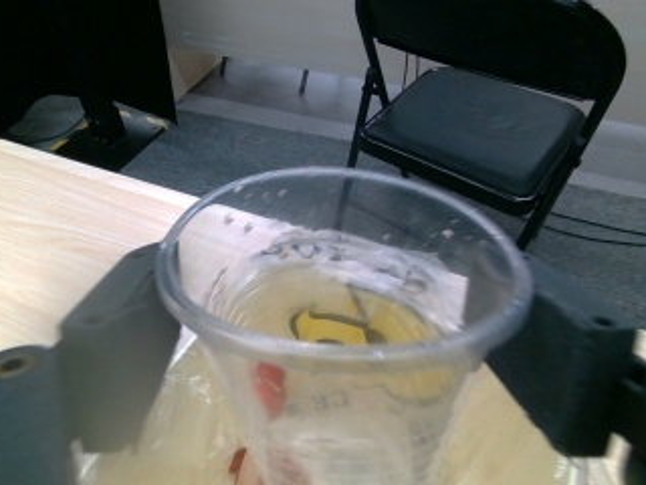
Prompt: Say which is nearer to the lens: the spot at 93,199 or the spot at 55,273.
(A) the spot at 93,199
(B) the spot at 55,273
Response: B

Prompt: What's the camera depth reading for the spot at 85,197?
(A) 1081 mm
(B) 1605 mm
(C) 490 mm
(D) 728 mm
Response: C

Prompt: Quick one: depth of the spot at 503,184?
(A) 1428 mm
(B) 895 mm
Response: B

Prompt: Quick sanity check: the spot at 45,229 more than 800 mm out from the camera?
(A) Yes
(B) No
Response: B

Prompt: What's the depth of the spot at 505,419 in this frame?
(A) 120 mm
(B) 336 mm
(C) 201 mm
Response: B

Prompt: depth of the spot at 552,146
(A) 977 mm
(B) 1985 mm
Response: A

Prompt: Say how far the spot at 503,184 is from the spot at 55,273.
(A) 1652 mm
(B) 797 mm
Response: B

